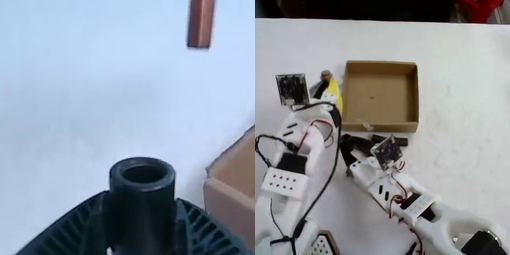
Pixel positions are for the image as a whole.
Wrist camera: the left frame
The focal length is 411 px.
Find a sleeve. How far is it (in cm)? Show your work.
Position in the image: (142, 242)
Edge pixels: (110, 223), (174, 221)
Size in pixels = sqrt((174 - 110)^2 + (223 - 221)^2) = 64 px
True size: about 1.9 cm
Depth = focal length * true size / size in pixels = 411 * 1.9 / 64 = 12.2 cm
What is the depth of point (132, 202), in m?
0.113
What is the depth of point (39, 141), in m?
0.277
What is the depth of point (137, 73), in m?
0.327
